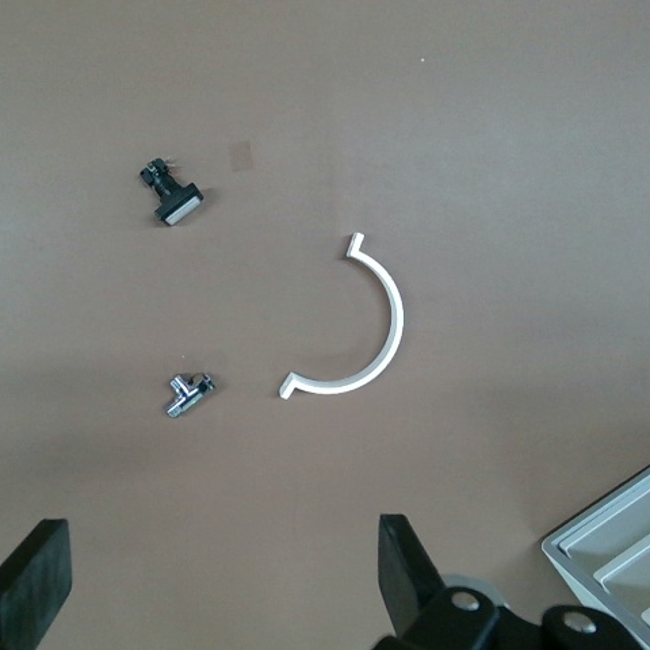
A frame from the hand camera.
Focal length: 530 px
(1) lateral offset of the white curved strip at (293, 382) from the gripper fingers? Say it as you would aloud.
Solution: Right: five centimetres
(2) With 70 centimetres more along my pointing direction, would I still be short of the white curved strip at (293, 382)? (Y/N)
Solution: N
